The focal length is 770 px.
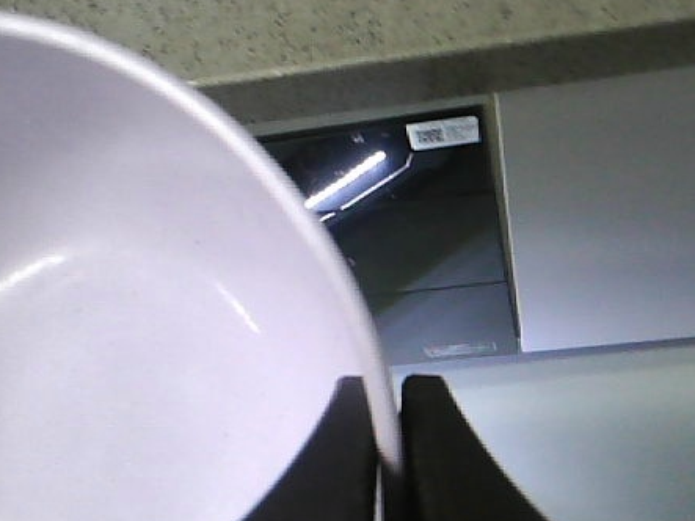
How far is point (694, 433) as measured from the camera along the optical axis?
1.013 metres

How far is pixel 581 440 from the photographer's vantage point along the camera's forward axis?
104.4 cm

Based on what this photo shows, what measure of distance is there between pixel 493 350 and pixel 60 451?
78.7 cm

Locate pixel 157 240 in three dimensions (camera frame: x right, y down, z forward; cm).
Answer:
(-3.7, -0.4, 15.4)

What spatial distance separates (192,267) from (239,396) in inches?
1.05

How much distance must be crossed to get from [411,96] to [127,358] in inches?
9.32

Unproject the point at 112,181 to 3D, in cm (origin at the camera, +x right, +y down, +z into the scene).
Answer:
(-4.3, -1.5, 14.7)

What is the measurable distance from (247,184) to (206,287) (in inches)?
1.24

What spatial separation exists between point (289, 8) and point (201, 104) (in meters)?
0.268

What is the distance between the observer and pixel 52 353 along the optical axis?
16.4 cm

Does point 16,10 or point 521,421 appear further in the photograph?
point 521,421

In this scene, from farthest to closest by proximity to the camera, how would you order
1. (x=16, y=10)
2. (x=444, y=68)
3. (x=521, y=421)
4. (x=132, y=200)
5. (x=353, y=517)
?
(x=521, y=421) > (x=16, y=10) > (x=444, y=68) > (x=132, y=200) > (x=353, y=517)

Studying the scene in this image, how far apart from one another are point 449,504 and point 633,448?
3.399ft

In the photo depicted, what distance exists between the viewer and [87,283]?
0.161 meters

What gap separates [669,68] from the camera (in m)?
0.343

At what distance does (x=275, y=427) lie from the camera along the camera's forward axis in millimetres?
150

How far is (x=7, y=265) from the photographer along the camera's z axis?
162mm

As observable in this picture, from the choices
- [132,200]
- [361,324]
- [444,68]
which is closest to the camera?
[361,324]

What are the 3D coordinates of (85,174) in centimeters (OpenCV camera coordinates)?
(-4.8, -1.6, 14.6)

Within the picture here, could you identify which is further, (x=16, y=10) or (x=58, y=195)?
(x=16, y=10)

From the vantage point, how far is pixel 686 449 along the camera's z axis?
3.308 ft

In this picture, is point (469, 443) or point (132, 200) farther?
point (132, 200)

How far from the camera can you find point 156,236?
0.503 ft
